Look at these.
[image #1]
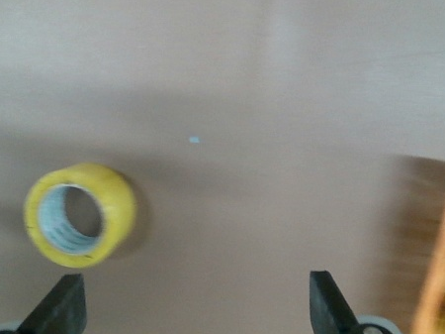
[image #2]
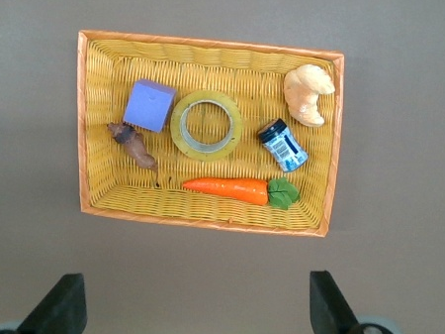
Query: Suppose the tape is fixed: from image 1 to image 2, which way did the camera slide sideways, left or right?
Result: left
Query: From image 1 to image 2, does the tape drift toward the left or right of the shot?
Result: right
